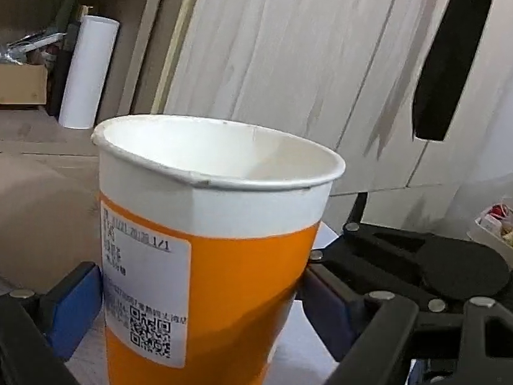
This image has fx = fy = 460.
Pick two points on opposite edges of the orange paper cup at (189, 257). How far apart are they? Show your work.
True size: about 5.7 cm
Opposite edges: (102, 255), (306, 261)
Size in the image = sqrt((306 - 102)^2 + (261 - 255)^2) = 204 px
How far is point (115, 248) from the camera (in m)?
0.123
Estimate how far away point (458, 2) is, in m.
0.690
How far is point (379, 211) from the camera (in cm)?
108.2
